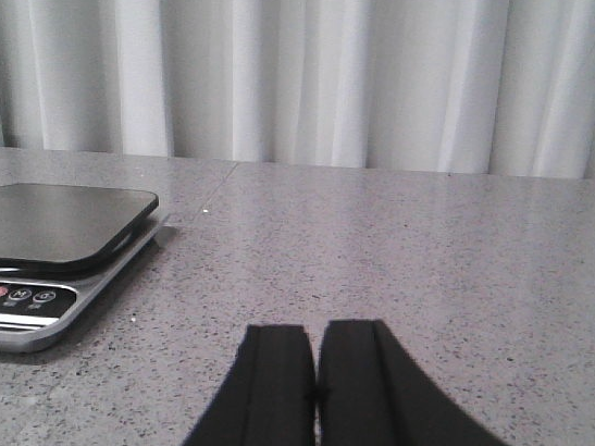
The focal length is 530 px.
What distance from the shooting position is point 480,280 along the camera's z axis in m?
0.42

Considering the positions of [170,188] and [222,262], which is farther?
[170,188]

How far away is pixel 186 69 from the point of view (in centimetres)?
73.3

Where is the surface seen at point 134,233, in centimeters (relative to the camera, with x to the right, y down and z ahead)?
(-12.4, 0.8, 41.0)

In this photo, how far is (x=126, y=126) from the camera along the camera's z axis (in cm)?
74.9

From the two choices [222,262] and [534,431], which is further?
[222,262]

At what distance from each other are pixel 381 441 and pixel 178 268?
13.99 inches

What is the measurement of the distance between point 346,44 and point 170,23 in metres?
0.23

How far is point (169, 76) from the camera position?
71.9cm

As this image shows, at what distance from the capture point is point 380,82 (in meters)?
0.71

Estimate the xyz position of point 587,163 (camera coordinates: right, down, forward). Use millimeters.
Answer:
(391, -80, 722)

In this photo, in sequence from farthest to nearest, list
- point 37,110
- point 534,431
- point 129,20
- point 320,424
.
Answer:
point 37,110, point 129,20, point 534,431, point 320,424

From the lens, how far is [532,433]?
0.26 m

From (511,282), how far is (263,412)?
0.38 meters

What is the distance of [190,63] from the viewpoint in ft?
2.40

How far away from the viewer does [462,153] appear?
0.73m

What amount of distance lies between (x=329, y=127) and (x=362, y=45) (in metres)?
0.12

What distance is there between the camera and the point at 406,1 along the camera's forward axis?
67.1 centimetres

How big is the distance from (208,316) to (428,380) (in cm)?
28.0

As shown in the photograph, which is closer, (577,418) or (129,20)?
(577,418)

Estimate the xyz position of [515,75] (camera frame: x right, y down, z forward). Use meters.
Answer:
(0.281, -0.191, 0.692)

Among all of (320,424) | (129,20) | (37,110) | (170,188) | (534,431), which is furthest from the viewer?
(37,110)

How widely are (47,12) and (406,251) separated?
21.82 inches
